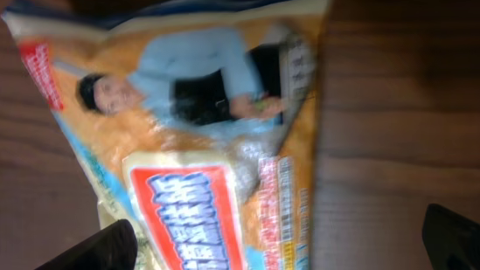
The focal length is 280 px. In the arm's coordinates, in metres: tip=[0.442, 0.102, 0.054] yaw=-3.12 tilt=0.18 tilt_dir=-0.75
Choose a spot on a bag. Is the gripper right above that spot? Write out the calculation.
Bag: at (194, 153)
Where the gripper would land: (279, 193)
Gap right in the image ≈ -0.034 m
Gap up in the image ≈ 0.019 m
Image right, in the arm's axes = (cos(yaw), sin(yaw)) = (cos(-3.12), sin(-3.12)) = (-1.000, -0.022)
Image up, in the arm's axes = (-sin(yaw), cos(yaw)) = (0.022, -1.000)
Move = gap right · image right + gap up · image up = -0.034 · (-1.000, -0.022) + 0.019 · (0.022, -1.000) = (0.034, -0.018) m
Target = tip + move = (0.442, 0.102) + (0.034, -0.018) = (0.476, 0.084) m
Distance to move = √(0.034² + (-0.018)²) = 0.038 m
Lined up (within 0.02 m)? 0.038 ≥ 0.02, so no
